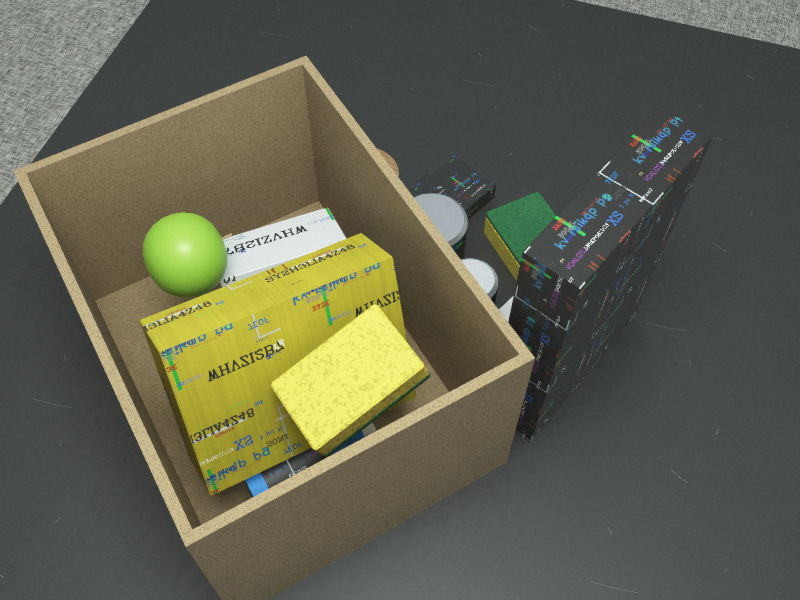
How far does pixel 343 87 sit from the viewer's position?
117.2 cm

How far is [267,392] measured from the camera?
0.77 meters

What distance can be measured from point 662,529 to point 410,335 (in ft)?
1.06

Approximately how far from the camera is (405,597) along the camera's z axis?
2.689 feet

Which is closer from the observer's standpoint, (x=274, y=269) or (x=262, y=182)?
(x=274, y=269)

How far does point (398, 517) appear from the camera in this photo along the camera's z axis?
0.84 metres

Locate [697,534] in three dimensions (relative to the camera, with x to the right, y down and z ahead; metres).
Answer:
(0.287, 0.226, 0.852)

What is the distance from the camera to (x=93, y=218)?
2.927 ft

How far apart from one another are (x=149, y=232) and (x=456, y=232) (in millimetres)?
304

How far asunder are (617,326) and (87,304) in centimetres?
52.2

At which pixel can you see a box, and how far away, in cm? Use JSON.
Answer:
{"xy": [257, 345], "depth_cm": 74.6}

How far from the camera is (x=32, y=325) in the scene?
3.199ft

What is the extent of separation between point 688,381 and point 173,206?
578 millimetres

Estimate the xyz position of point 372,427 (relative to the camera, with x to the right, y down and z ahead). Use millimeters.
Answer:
(-27, 124, 859)

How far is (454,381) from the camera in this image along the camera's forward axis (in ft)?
2.94

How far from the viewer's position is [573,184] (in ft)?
3.56

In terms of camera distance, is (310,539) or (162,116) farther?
(162,116)

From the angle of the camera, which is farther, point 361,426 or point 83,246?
point 83,246
